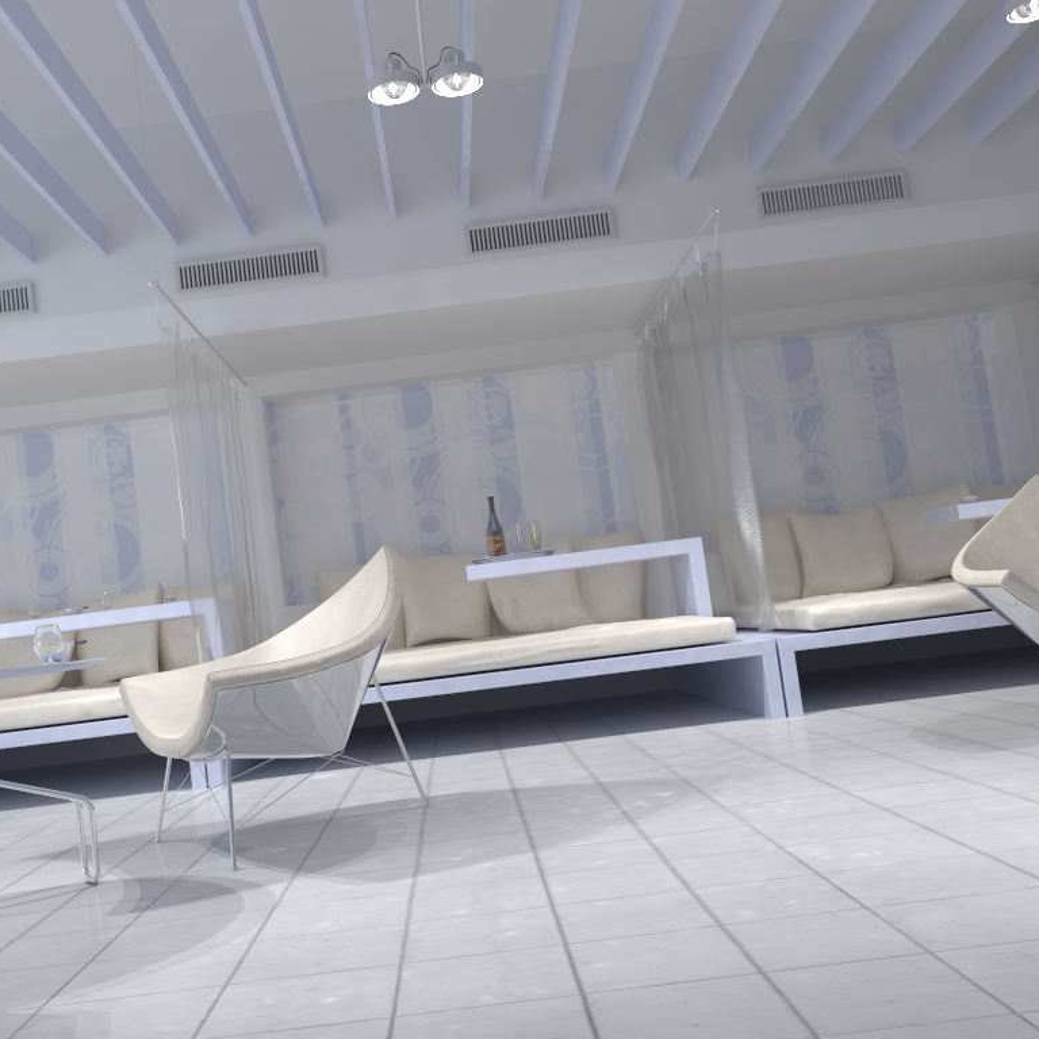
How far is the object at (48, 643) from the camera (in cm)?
274.5
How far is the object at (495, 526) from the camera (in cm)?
563.0
